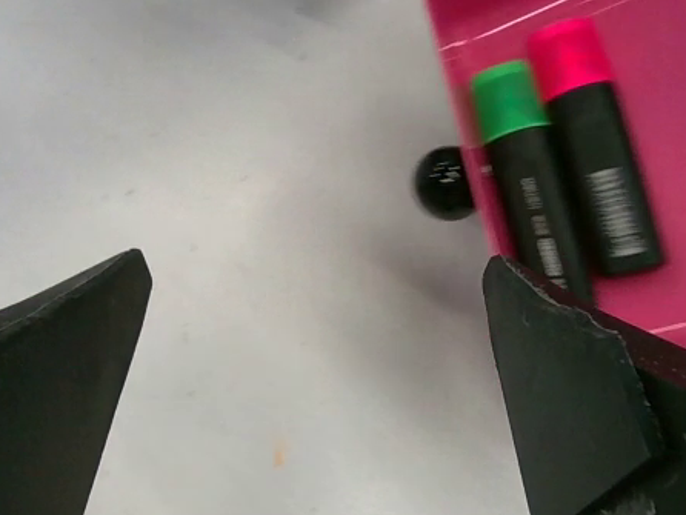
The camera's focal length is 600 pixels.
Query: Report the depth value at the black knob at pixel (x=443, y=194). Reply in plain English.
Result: The z-distance from the camera to the black knob at pixel (x=443, y=194) is 235 millimeters.
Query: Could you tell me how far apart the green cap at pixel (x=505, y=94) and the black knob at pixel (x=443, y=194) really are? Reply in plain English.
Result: The direct distance between the green cap at pixel (x=505, y=94) and the black knob at pixel (x=443, y=194) works out to 51 millimeters.
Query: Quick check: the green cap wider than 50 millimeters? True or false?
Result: false
